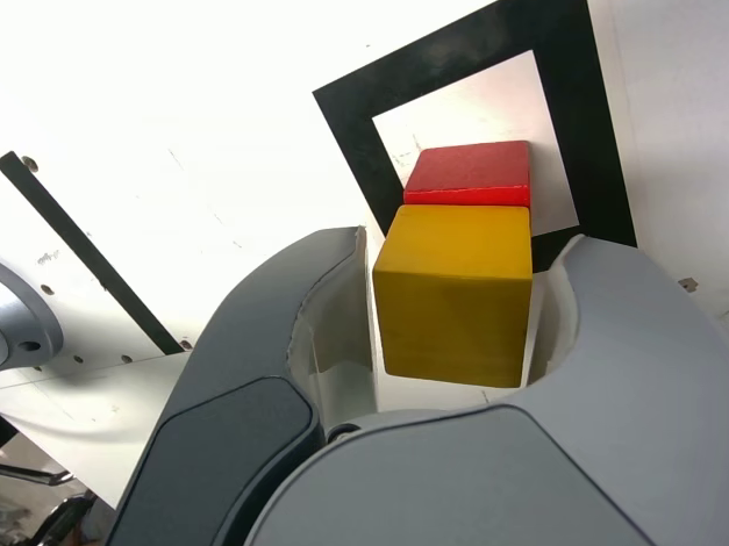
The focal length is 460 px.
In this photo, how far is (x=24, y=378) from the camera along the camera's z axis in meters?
0.389

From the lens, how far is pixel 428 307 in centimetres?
11.9

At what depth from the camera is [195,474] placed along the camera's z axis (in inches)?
2.46

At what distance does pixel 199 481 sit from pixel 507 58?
15.5 centimetres

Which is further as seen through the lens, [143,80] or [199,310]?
[199,310]

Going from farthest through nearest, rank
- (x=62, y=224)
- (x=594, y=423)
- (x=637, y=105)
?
(x=62, y=224) → (x=637, y=105) → (x=594, y=423)

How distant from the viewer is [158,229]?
0.243 metres

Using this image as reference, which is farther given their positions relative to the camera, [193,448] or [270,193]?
[270,193]

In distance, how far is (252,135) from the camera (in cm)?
19.6

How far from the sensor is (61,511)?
137.6cm

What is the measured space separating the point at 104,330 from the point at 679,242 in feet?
1.108

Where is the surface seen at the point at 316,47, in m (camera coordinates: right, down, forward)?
(-0.018, -0.084, 0.168)

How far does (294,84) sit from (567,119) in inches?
4.05

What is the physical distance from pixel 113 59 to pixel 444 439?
211mm

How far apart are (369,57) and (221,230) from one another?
0.379 feet

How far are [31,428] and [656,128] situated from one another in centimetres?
56.2

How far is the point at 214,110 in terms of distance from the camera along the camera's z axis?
193mm

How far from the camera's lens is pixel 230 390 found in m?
0.074

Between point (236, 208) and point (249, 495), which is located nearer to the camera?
point (249, 495)

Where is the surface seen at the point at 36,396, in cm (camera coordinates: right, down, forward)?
(-29.6, 11.2, 40.3)

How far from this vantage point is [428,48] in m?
0.158

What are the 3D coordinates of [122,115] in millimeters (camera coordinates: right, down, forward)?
(-111, -73, 207)

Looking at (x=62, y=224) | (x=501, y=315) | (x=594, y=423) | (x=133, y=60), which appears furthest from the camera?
(x=62, y=224)
